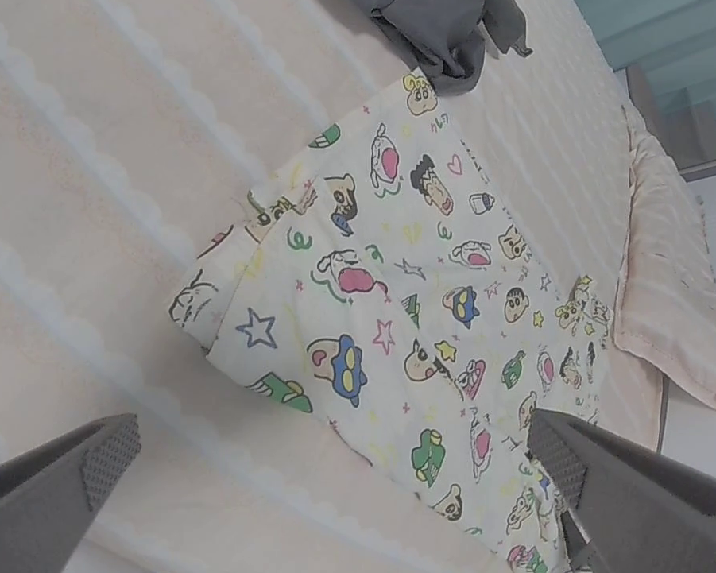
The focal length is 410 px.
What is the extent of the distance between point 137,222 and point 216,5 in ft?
0.584

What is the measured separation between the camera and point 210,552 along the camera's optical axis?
0.764 ft

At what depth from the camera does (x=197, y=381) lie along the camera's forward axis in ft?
0.765

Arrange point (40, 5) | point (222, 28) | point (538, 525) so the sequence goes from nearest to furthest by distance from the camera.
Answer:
point (40, 5) < point (222, 28) < point (538, 525)

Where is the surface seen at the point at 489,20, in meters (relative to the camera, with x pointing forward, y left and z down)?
(0.432, -0.169, -0.323)

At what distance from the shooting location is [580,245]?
2.031ft

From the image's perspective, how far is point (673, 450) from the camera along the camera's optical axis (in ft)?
2.656

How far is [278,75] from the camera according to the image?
0.931 feet

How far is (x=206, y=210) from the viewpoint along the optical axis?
24.5 centimetres

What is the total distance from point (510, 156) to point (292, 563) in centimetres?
49.6

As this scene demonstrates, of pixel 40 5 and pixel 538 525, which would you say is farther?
pixel 538 525

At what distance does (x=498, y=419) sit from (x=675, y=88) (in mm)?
1718

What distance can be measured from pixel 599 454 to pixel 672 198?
3.741 feet

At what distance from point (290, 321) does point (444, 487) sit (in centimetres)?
21.8

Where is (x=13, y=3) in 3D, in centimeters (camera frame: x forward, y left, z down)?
(16.0, 20.8, -16.2)

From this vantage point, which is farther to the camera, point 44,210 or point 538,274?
point 538,274

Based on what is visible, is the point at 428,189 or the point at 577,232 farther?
the point at 577,232

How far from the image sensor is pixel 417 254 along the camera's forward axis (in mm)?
366

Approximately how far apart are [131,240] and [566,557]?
0.641 m

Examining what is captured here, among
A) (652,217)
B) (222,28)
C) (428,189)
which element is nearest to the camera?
(222,28)

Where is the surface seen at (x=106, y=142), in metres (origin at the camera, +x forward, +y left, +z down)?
(0.204, 0.147, -0.080)

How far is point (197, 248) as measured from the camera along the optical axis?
0.240m

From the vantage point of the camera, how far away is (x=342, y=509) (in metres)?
0.293
